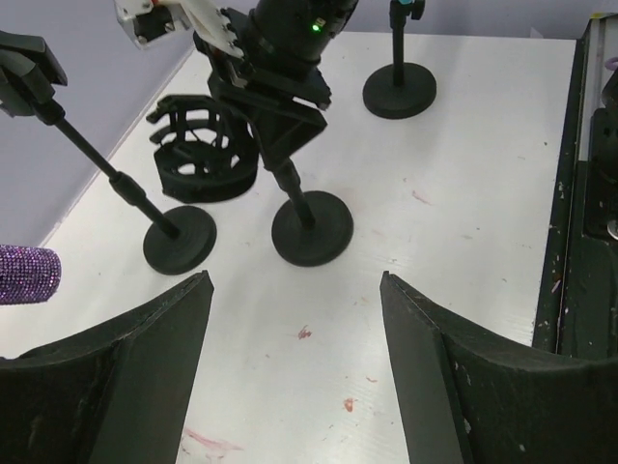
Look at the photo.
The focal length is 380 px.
[request] Range to the spot at pixel 245,96?
[reply] 27.0 centimeters
[request] Along the viewing direction, how far away is the spot at pixel 146,83?
[reply] 75.1 centimeters
[request] Measure the straight-line distance from the spot at pixel 599,133 to the spot at pixel 245,96.
[reply] 47.5 centimeters
[request] How far away does the spot at pixel 576,76 sit from the point where this was shot?
[reply] 55.0 centimeters
[request] How far is the spot at pixel 599,133 from where the picture was taken?
[reply] 48.6 centimeters
[request] Please report the distance between the lens and the spot at pixel 44,217.
[reply] 62.8 centimeters
[request] What's the z-distance of the spot at pixel 22,278 from the camera?
[reply] 22.9 centimeters
